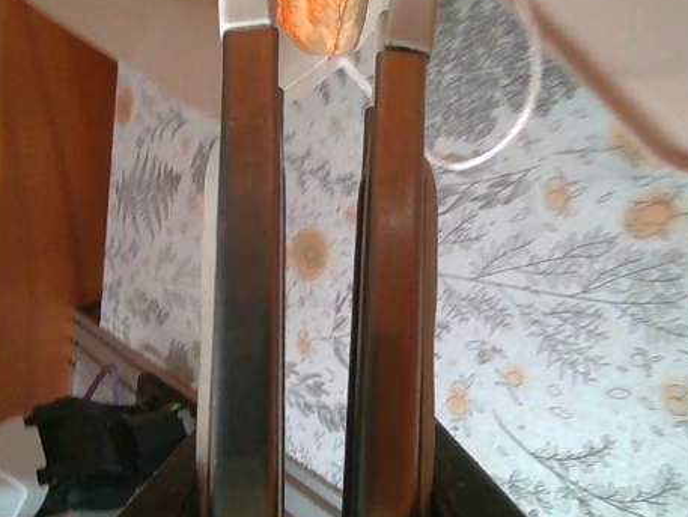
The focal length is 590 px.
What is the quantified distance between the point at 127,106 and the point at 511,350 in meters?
0.53

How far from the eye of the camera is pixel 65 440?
1.467 feet

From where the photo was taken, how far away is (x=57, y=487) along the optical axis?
1.425 feet

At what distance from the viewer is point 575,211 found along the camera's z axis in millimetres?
299

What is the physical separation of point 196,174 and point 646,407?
421 mm

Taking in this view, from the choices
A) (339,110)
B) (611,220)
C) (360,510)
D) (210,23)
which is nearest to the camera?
(360,510)

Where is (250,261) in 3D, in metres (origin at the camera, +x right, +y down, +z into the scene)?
(-0.012, 0.000, 0.072)

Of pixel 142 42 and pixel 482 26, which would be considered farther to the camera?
pixel 482 26

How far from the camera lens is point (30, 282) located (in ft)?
2.38

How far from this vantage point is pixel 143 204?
633mm

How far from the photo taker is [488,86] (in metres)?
0.33

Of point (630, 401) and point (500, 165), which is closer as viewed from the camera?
point (630, 401)

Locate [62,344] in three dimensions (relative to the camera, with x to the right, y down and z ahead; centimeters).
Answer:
(-38.5, 11.7, 77.5)

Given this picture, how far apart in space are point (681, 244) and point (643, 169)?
0.124 feet

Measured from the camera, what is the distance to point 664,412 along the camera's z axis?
27.2 centimetres

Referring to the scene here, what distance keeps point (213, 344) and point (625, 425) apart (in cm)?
26.9

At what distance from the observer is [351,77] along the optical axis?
0.40 m

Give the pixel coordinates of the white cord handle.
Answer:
(536, 53)
